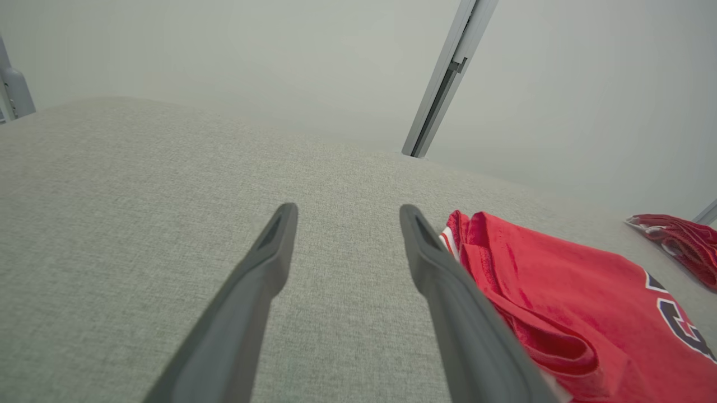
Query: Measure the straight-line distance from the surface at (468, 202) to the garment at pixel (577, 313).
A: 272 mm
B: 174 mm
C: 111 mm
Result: B
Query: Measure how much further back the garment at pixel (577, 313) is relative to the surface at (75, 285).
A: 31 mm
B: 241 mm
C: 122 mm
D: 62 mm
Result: A
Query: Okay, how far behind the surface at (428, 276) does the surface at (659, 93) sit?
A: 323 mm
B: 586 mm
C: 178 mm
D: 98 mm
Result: B
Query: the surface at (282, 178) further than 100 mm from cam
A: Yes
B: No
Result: A
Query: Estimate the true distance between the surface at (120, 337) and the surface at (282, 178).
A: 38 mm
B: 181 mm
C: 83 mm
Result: B
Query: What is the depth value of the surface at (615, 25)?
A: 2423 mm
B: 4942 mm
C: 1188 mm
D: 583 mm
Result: D
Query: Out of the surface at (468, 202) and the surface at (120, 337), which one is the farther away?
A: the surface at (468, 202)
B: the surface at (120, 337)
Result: A
